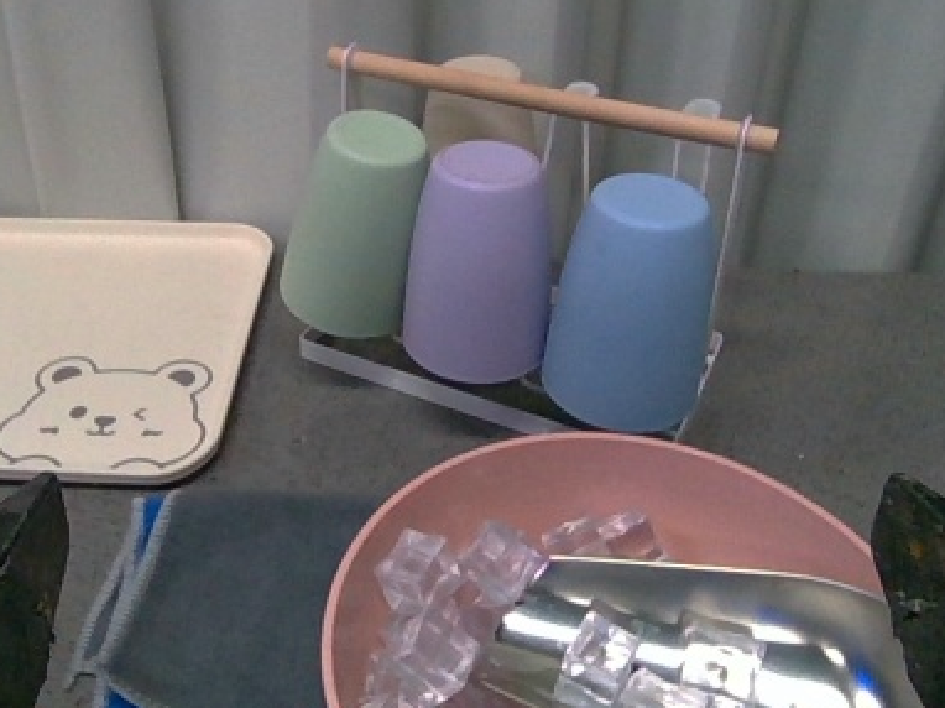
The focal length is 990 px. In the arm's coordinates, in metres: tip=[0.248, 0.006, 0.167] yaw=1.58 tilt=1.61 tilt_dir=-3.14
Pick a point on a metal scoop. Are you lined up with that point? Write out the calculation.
Metal scoop: pixel (832, 652)
Where the gripper would land if it went straight down: below the picture
Gap right in the picture ≈ 0.131 m
Gap up in the picture ≈ 0.137 m
Picture right, in the arm's axes = (cos(yaw), sin(yaw)) = (cos(1.58), sin(1.58)) = (-0.009, 1.000)
Picture up, in the arm's axes = (-sin(yaw), cos(yaw)) = (-1.000, -0.009)
Move = gap right × picture right + gap up × picture up = 0.131 × (-0.009, 1.000) + 0.137 × (-1.000, -0.009) = (-0.138, 0.130) m
New position = tip + move = (0.248, 0.006) + (-0.138, 0.130) = (0.110, 0.136) m
Length of the move = √((-0.138)² + 0.130²) = 0.190 m
Lined up (within 0.02 m)? 0.190 ≥ 0.02, so no
